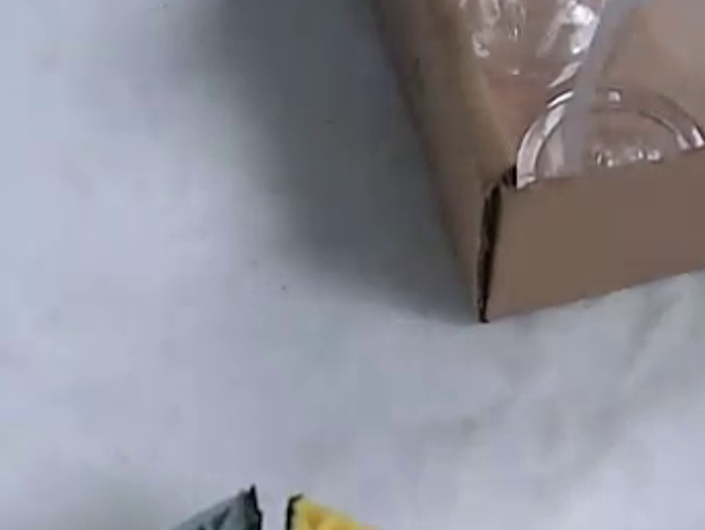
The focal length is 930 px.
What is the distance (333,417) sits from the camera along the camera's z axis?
171 millimetres

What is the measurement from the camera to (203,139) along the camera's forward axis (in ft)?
0.671

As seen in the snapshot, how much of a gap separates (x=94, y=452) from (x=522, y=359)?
0.272 feet

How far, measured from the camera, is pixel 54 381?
183 millimetres

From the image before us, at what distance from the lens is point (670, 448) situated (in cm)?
16.3

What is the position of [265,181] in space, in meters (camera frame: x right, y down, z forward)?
(-0.018, -0.018, 0.198)

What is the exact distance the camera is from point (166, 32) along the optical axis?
0.712 feet

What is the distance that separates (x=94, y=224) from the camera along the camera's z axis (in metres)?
0.198

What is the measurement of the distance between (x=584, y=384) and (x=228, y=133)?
3.63 inches

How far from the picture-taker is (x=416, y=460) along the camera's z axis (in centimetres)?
16.6

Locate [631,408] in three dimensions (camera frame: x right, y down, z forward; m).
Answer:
(0.051, 0.026, 0.169)

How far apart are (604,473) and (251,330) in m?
0.072

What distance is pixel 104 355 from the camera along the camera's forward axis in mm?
184

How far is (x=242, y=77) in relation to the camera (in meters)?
0.211

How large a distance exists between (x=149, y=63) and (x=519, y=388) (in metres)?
0.112

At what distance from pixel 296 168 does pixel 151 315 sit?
43 mm

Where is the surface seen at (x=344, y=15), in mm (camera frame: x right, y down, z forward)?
(-2, -55, 214)
